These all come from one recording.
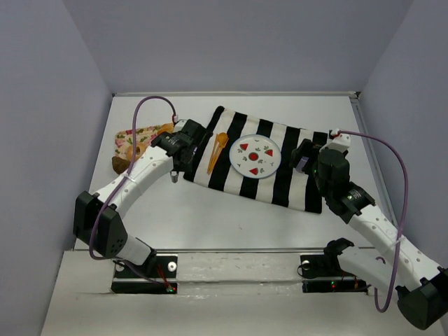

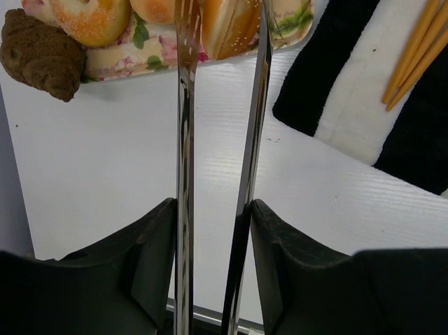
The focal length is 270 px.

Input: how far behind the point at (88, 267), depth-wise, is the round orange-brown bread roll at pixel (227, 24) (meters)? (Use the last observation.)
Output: 0.160
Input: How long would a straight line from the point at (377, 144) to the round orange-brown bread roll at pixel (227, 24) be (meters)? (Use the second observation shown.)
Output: 0.164
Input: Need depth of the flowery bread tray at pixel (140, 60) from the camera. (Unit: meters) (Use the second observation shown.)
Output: 0.285
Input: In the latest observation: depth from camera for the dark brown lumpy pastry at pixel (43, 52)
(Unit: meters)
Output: 0.254
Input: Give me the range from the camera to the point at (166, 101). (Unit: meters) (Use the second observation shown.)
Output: 0.295
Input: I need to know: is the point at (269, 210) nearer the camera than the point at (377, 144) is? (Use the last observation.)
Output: Yes
